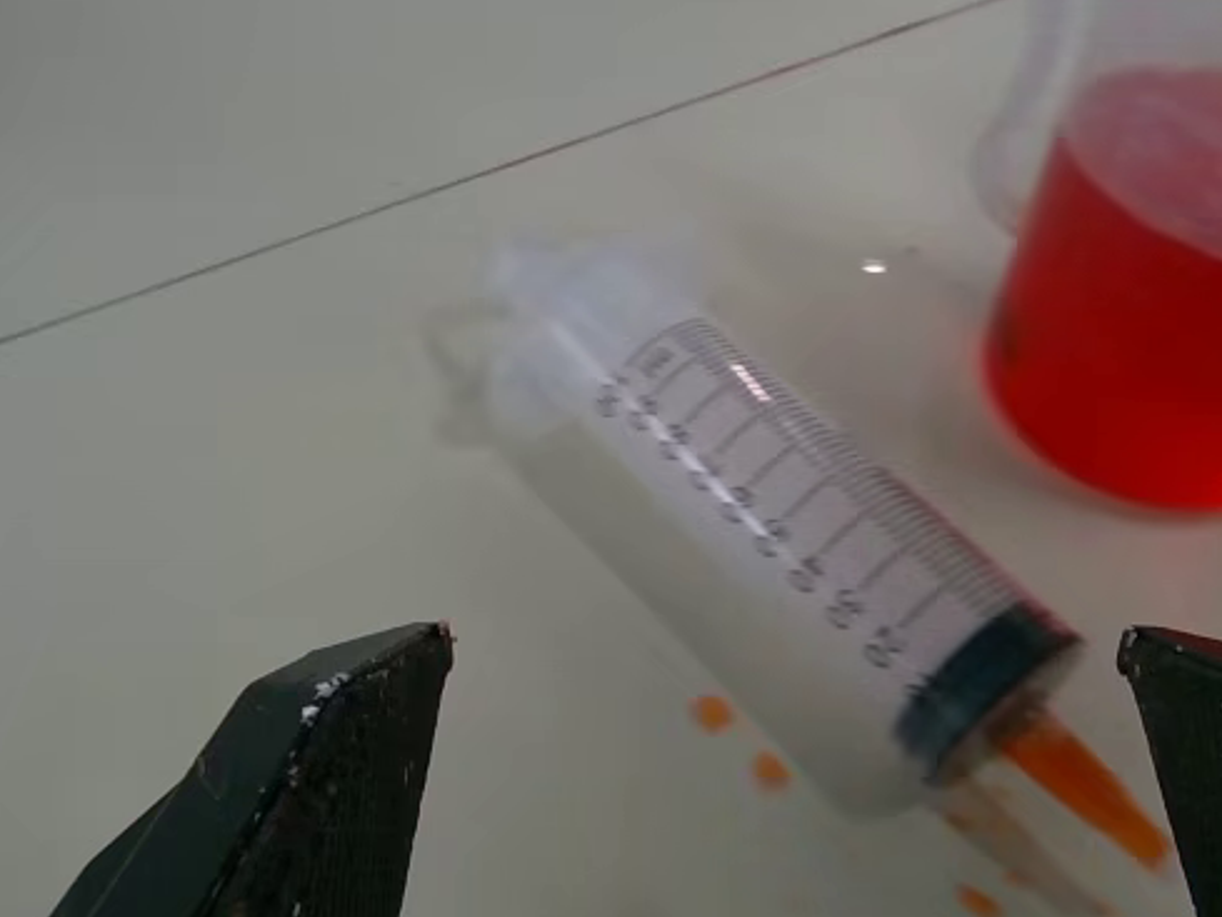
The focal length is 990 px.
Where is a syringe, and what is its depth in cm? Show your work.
Position in the image: (865, 633)
Opposite edges: (727, 681), (902, 485)
Apparent size = √((902 − 727)² + (681 − 485)²) = 263 px
Actual size ≈ 4.8 cm
Distance from the camera = focal length × actual size ÷ apparent size = 990 × 4.8 ÷ 263 = 18.1 cm
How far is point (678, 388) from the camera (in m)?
0.196
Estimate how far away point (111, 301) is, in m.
0.232
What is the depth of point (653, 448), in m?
0.196
